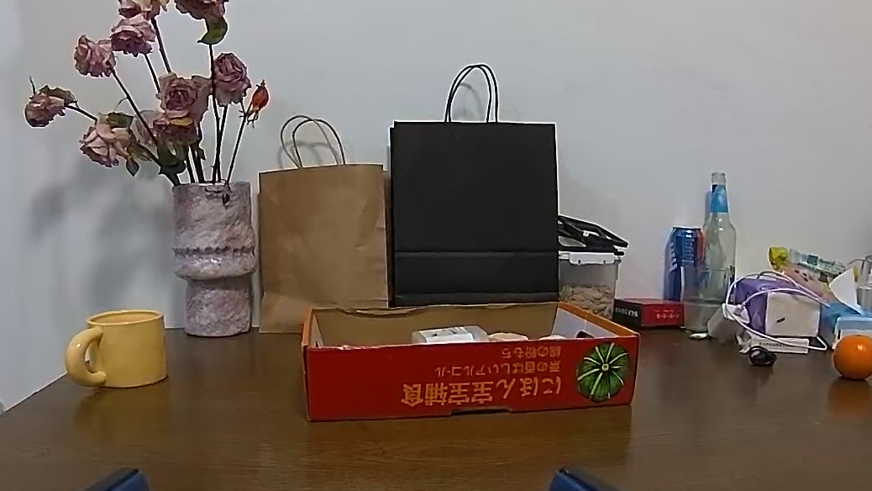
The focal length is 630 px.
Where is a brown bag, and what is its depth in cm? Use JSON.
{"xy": [322, 245], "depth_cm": 97.8}
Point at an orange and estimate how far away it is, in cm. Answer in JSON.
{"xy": [855, 357], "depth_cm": 58.2}
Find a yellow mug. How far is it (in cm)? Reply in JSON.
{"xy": [118, 349], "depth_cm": 67.5}
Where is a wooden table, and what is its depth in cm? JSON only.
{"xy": [354, 480], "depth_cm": 44.8}
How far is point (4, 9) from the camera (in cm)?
98.6
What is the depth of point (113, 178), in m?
1.04
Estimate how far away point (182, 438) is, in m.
0.54
